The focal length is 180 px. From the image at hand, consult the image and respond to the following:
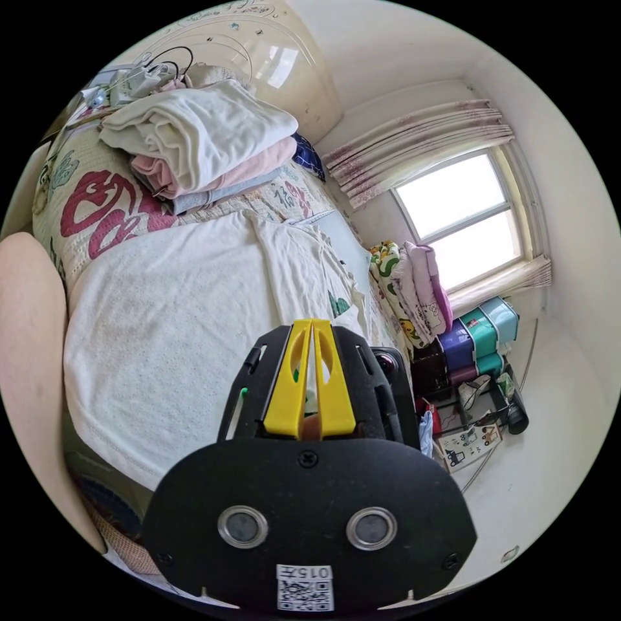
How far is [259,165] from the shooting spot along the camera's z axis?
0.854 feet

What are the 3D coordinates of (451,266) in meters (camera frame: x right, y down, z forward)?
(1.792, -0.632, 1.893)

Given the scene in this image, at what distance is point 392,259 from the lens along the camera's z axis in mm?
1264

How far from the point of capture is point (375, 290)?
1.307 metres

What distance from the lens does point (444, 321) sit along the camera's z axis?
132.9 cm

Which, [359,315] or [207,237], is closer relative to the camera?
[207,237]

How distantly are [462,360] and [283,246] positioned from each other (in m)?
2.199

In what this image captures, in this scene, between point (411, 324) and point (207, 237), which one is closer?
point (207, 237)

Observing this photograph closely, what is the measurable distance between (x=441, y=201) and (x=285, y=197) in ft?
6.787

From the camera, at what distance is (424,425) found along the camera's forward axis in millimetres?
527

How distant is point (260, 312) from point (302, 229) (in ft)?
1.234

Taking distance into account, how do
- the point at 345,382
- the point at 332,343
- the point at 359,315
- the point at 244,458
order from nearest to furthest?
the point at 244,458
the point at 345,382
the point at 332,343
the point at 359,315

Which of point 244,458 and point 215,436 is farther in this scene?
point 215,436

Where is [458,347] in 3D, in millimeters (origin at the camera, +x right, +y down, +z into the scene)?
(1553, 337, 1539)

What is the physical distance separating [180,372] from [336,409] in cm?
16.5

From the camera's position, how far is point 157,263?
163 mm

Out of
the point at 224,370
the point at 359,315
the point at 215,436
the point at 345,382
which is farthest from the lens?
the point at 359,315

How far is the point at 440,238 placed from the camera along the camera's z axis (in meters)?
1.751

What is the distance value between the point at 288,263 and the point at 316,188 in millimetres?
1078

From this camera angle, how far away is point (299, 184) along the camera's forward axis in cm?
76.6

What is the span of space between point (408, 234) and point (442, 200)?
0.663m

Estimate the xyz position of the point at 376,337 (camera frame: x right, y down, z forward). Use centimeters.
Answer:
(30.4, 10.1, 82.4)

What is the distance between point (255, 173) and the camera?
10.73 inches
